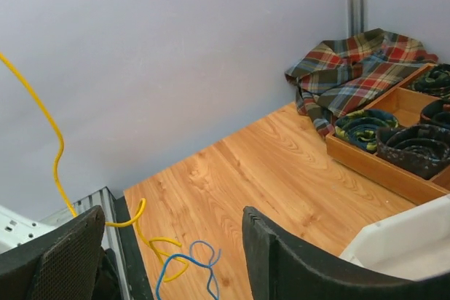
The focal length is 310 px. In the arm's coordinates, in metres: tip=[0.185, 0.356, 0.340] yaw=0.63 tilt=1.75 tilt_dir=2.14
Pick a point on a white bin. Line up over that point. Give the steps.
White bin: at (437, 238)
Where the gripper would land: below the picture
Offset right in the picture ≈ 0.249 m
Offset up in the picture ≈ 0.162 m
Picture right, in the arm's axes = (cos(yaw), sin(yaw)) = (cos(0.63), sin(0.63)) = (0.808, 0.589)
Picture up, in the arm's axes = (-sin(yaw), cos(yaw)) = (-0.589, 0.808)
Move = offset right × picture right + offset up × picture up = 0.249 × (0.808, 0.589) + 0.162 × (-0.589, 0.808) = (0.106, 0.278) m
Target = tip + move = (0.185, 0.356) + (0.106, 0.278) = (0.291, 0.634) m
Length of the move = √(0.106² + 0.278²) = 0.298 m
Lined up before the move (within 0.02 m)? 0.298 ≥ 0.02, so no
